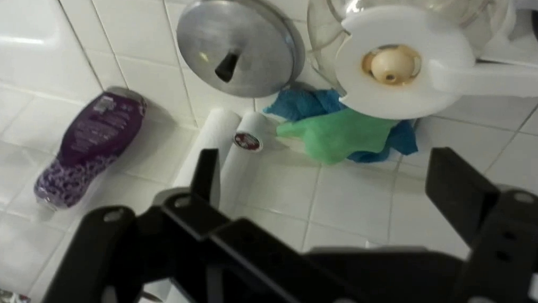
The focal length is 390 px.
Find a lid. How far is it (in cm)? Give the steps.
Location: (235, 39)
Edges: (181, 18), (293, 71)
Size in pixels = sqrt((293 - 181)^2 + (71 - 18)^2) = 124 px
Real size: about 15.1 cm
Distance = focal length * real size / size in pixels = 390 * 15.1 / 124 = 47.5 cm
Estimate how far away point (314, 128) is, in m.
0.51
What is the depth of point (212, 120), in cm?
61.0
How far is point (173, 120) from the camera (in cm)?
68.7
